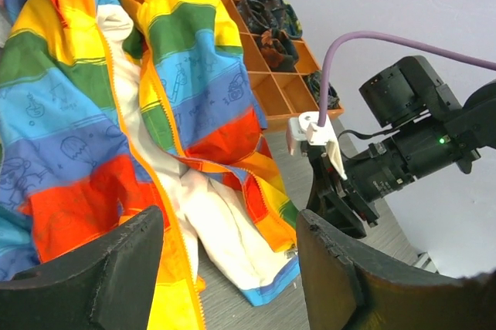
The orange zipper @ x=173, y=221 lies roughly 208 mm from the fingertips.
